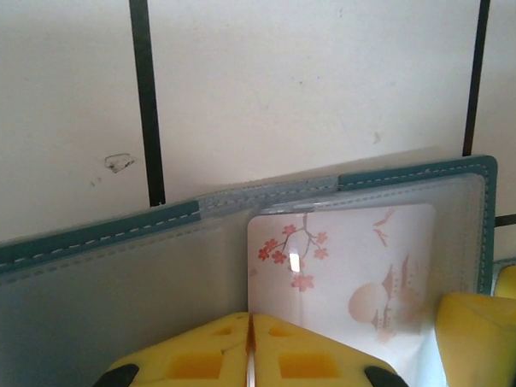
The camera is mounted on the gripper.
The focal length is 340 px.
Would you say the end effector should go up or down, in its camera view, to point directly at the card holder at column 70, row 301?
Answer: up
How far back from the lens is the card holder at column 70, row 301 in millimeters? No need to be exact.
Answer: 79mm
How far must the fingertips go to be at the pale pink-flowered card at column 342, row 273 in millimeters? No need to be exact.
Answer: 31mm
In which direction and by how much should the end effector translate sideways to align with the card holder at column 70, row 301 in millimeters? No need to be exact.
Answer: 43mm to the left
